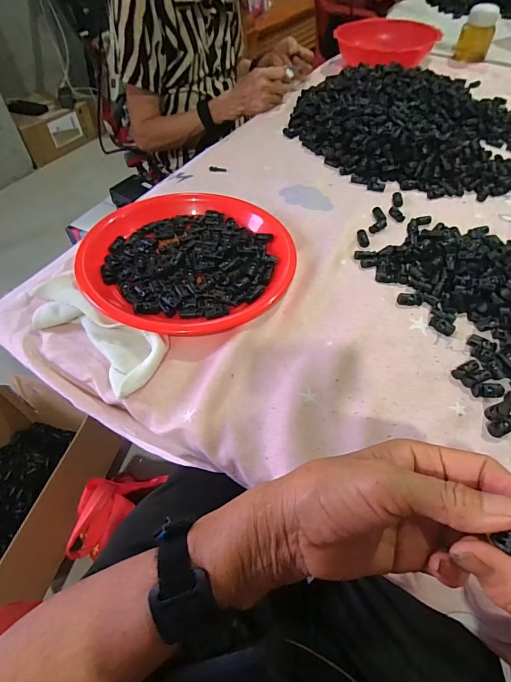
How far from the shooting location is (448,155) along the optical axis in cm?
58.7

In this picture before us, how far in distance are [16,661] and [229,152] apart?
2.239 ft

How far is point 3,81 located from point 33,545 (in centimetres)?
174.1

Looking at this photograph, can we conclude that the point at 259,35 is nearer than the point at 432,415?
No

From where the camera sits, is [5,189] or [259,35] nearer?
[5,189]

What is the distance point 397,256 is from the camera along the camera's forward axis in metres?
0.475

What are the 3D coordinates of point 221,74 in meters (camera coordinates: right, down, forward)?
(-0.078, -0.616, 0.870)

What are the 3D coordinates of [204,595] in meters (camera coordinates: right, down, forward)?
(-0.028, 0.140, 0.208)

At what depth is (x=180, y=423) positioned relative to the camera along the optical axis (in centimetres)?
35.1

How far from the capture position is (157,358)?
0.382 m

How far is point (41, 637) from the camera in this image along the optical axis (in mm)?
217

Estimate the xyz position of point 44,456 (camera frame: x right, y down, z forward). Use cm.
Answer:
(-43.9, 24.0, 78.5)

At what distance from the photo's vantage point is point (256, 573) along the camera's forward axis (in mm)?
213

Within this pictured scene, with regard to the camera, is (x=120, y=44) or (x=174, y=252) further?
(x=120, y=44)

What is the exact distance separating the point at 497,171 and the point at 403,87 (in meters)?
0.239

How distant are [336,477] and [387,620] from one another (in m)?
0.199

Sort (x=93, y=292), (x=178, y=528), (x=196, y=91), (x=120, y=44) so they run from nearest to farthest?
(x=178, y=528), (x=93, y=292), (x=120, y=44), (x=196, y=91)

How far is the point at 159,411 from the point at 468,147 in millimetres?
612

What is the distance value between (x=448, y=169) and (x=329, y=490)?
577 mm

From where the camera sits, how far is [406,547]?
223mm

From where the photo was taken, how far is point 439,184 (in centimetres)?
57.7

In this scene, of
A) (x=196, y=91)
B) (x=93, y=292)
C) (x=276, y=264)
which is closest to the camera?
(x=93, y=292)

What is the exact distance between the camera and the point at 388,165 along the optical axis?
594 millimetres
